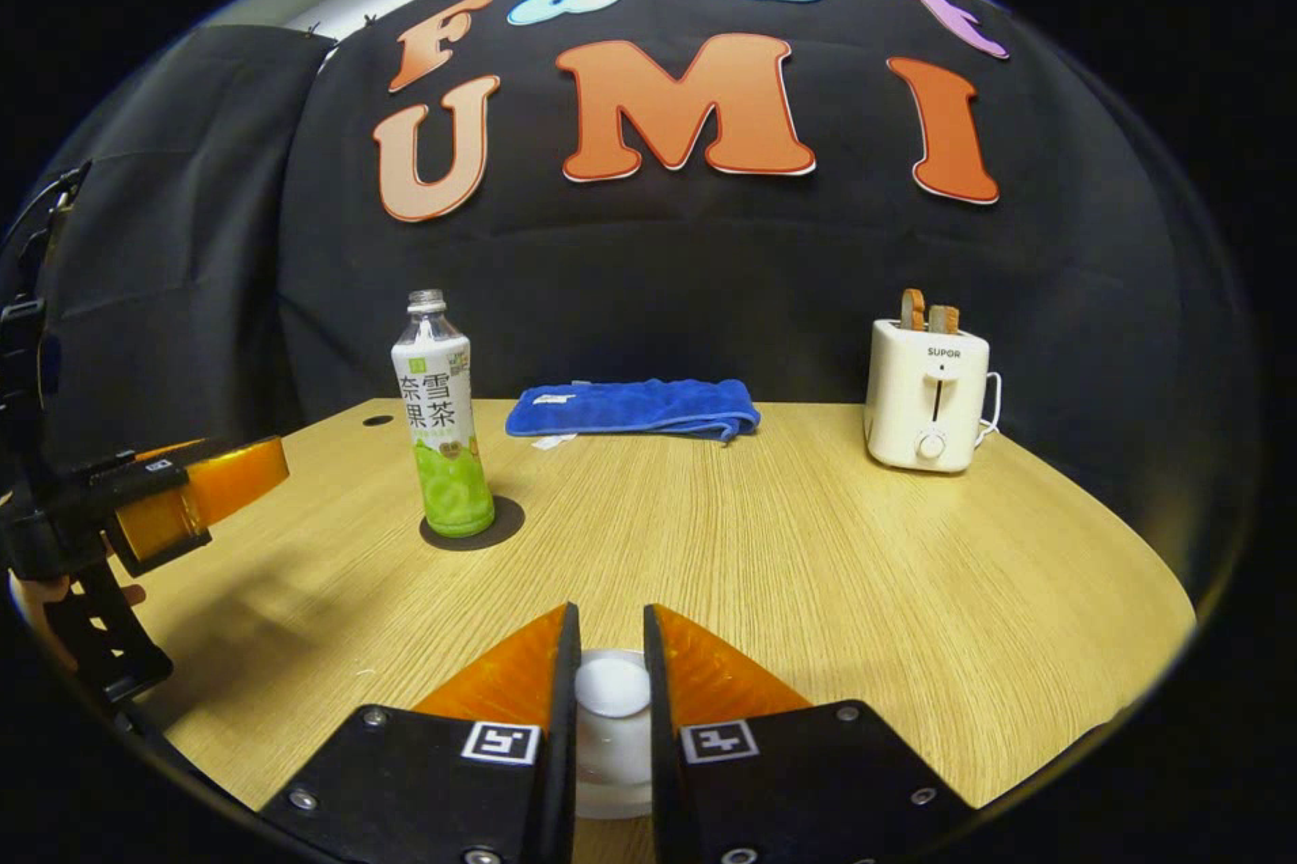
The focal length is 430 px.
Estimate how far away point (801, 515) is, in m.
0.338
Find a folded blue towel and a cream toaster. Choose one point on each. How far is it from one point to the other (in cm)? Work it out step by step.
Folded blue towel: at (633, 409), depth ≈ 62.1 cm
Cream toaster: at (928, 393), depth ≈ 35.9 cm
Difference across the image ≈ 29.7 cm
Depth difference = 62.1 - 35.9 = 26.2 cm
Distance = sqrt(difference across the image^2 + depth difference^2) = sqrt(29.7^2 + 26.2^2) = 39.6 cm
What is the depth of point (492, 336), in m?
0.745
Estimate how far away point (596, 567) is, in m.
0.292
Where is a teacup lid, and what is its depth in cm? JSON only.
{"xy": [613, 688], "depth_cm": 10.1}
